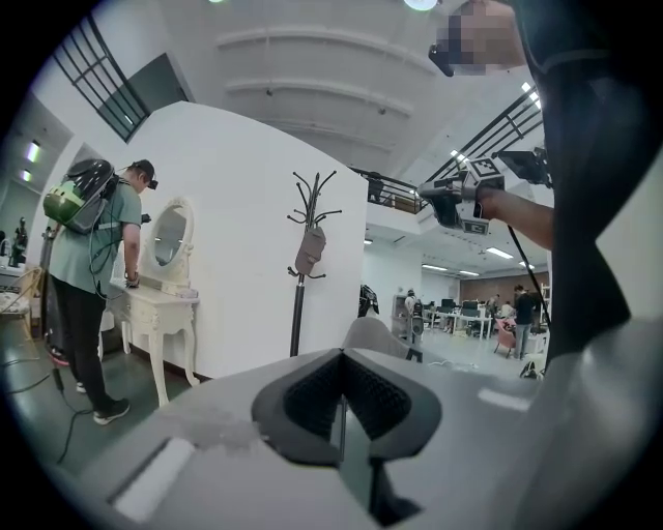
Prompt: which is deeper the spot at pixel (364, 173) or the stand at pixel (297, 311)
Response: the spot at pixel (364, 173)

Prompt: The spot at pixel (233, 272) vs the spot at pixel (416, 255): is the first one nearer the camera? Return a boolean.
Response: true

Prompt: How far are the spot at pixel (416, 255) and the stand at pixel (297, 311) from each other, in metres?
Response: 5.02 m

Prompt: What depth does the camera see the spot at pixel (429, 151) at, in metres?
Response: 3.62 m

Prompt: How far from the camera would you say the spot at pixel (385, 186) is, in metres?
Response: 3.64 m

Prompt: Find the depth of the spot at pixel (341, 331). Answer in metres.
Response: 1.13 m

Prompt: Could you work out the distance between the spot at pixel (364, 173) and the spot at pixel (429, 151), in metres?
Response: 2.39 m

